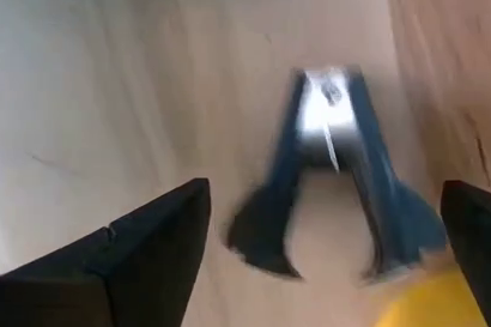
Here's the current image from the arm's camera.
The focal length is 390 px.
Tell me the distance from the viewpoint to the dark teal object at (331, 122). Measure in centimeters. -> 10 cm
